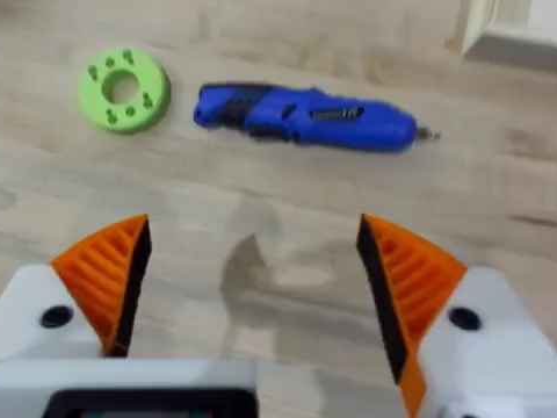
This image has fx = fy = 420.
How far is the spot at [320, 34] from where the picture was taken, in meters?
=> Roughly 0.435 meters.
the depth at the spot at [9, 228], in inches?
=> It's about 16.5 inches away.
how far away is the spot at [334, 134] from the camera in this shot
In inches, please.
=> 15.1 inches from the camera.
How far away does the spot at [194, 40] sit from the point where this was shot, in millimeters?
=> It's 437 millimeters away.
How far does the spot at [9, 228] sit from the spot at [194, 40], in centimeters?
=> It comes to 27.2 centimeters.
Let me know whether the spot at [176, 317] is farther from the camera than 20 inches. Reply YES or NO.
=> NO
